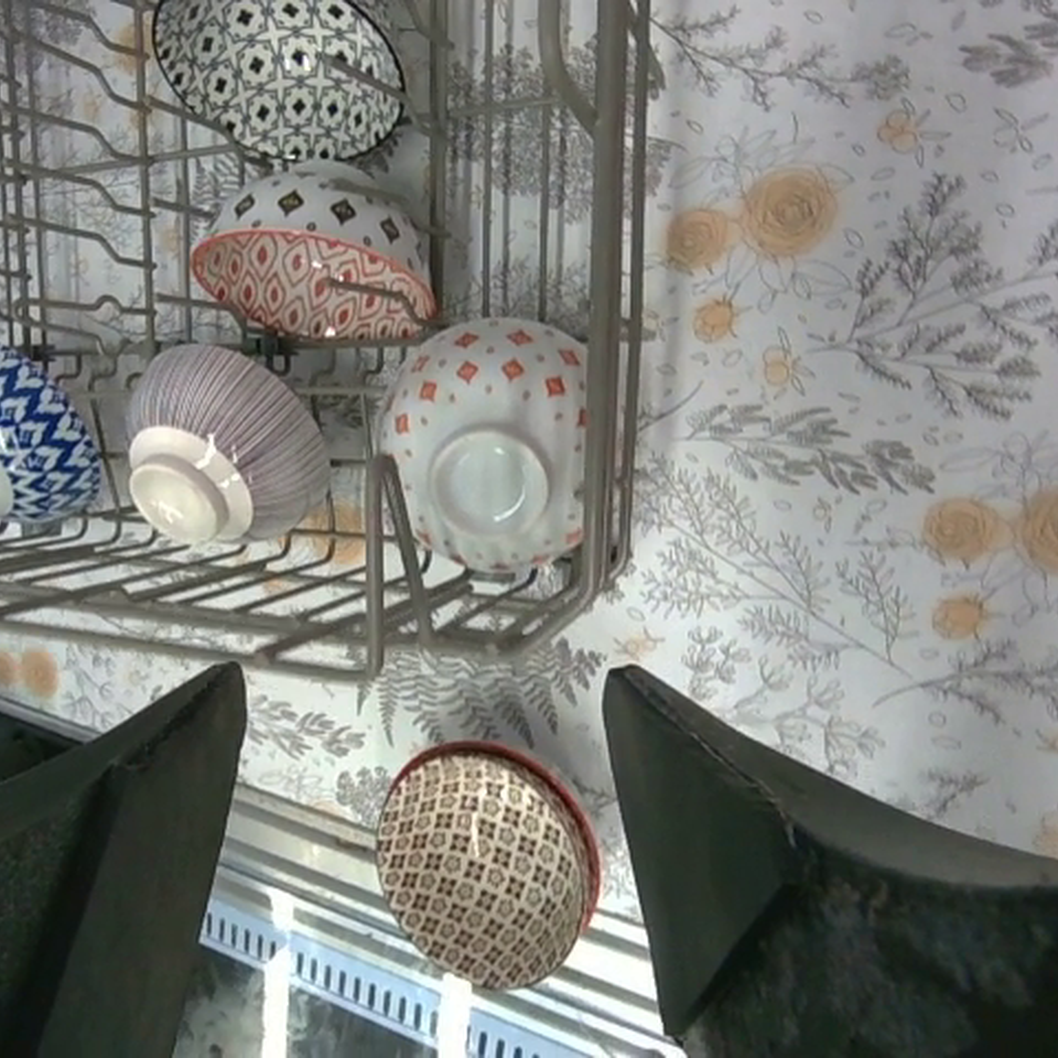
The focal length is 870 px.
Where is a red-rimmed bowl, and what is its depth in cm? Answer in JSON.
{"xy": [314, 254], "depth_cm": 37.5}
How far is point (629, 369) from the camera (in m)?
0.43
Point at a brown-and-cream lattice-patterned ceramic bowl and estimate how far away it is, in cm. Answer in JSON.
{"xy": [486, 849], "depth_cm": 41.4}
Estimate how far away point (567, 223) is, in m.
0.43
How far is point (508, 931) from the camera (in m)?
0.41
